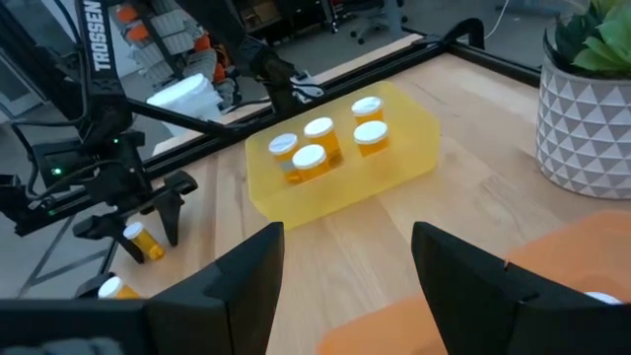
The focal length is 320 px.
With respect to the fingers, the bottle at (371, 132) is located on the right.
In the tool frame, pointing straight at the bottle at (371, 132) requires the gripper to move down.
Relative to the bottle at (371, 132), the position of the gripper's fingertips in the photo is lower.
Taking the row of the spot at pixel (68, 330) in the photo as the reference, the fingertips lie above it.
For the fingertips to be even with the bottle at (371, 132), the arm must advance 12.4 inches.
